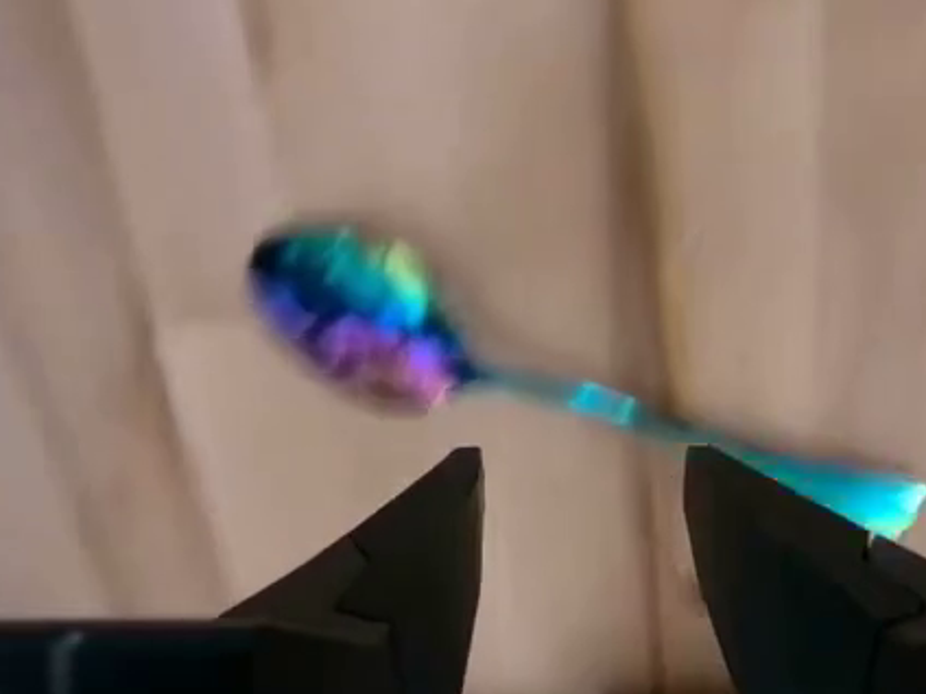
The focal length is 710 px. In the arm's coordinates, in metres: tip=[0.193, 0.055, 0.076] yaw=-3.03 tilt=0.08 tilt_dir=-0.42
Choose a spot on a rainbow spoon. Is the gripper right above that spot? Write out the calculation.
Rainbow spoon: pixel (555, 389)
Spot straight below the gripper: (589, 317)
Offset right in the picture ≈ -0.008 m
Offset up in the picture ≈ -0.021 m
Picture right, in the arm's axes = (cos(yaw), sin(yaw)) = (cos(-3.03), sin(-3.03)) = (-0.994, -0.111)
Picture up, in the arm's axes = (-sin(yaw), cos(yaw)) = (0.111, -0.994)
Move = offset right × picture right + offset up × picture up = -0.008 × (-0.994, -0.111) + (-0.021) × (0.111, -0.994) = (0.006, 0.022) m
Goal = tip + move = (0.193, 0.055) + (0.006, 0.022) = (0.199, 0.077) m
Length of the move = √(0.006² + 0.022²) = 0.023 m
Lined up (within 0.02 m)? 0.023 ≥ 0.02, so no
